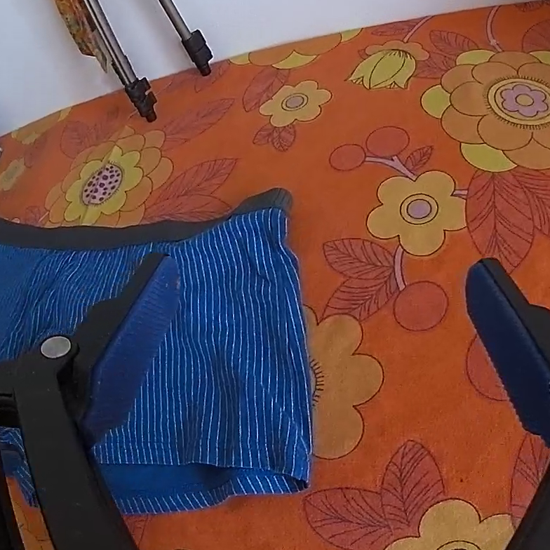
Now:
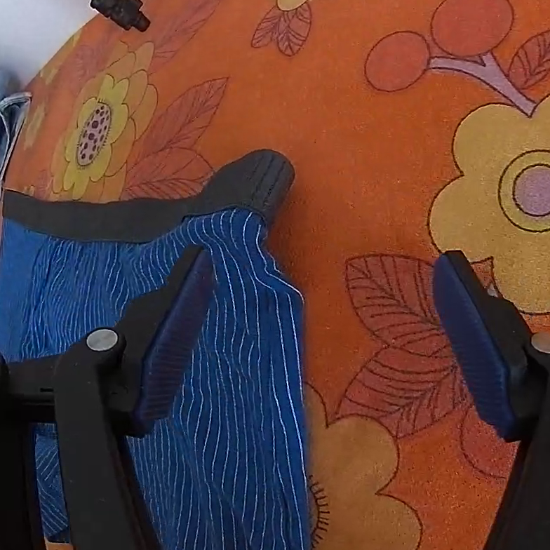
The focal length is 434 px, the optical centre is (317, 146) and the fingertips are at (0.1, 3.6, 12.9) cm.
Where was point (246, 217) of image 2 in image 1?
[277, 212]
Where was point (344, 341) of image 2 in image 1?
[324, 278]
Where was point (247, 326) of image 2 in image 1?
[267, 276]
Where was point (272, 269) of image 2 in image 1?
[284, 247]
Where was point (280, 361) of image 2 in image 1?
[291, 295]
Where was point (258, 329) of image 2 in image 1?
[274, 277]
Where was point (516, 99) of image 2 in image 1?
[408, 174]
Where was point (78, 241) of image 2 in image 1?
[96, 250]
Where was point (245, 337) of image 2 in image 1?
[266, 282]
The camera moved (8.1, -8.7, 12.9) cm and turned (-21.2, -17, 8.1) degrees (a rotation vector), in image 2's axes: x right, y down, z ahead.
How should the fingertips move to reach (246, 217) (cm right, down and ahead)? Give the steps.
Same point in image 1: (277, 212)
Lens distortion: small
With the camera's turn undone = (277, 212) rotated by (21.2, 17, -8.1) degrees = (407, 44)
Disparity in y = 44 - 217 = -173 px
Pixels from centre = 44 - 146 = -102 px
Depth = (focal length * move down - pixels from centre * move ahead) / disparity = (434 * (-8.7) - (-102) * 12.9) / (-173) = (-3775.8 - (-1315.8)) / (-173) = -2460 / (-173) = 14.2 cm
Right of the camera = (x - centre x) * depth / focal length = (246 - 317) * 14.2 / 434 = -2.3 cm
Down from the camera = (y - centre y) * depth / focal length = (217 - 146) * 14.2 / 434 = 2.3 cm
From the fingertips = (right, down, depth) - fingertips = (-2.3, 2.3, 14.2) - (0.1, 3.6, 12.9) = (-2.4, -1.3, 1.3) cm
Would the fingertips close on that exact spot? no
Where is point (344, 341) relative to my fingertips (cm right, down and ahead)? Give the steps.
Same point in image 1: (324, 278)
Lens distortion: significant, but it mostly cancels in the depth
With the camera's turn undone = (324, 278) rotated by (21.2, 17, -8.1) degrees = (463, 104)
Disparity in y = 104 - 341 = -237 px
Pixels from centre = 104 - 146 = -42 px
Depth = (focal length * move down - pixels from centre * move ahead) / disparity = (434 * (-8.7) - (-42) * 12.9) / (-237) = (-3775.8 - (-541.8)) / (-237) = -3234 / (-237) = 13.6 cm
Right of the camera ≈ 0.9 cm
Down from the camera ≈ 6.7 cm
From the fingertips = (right, down, depth) - fingertips = (0.9, 6.7, 13.6) - (0.1, 3.6, 12.9) = (0.8, 3.1, 0.7) cm
Would the fingertips close on that exact spot? no
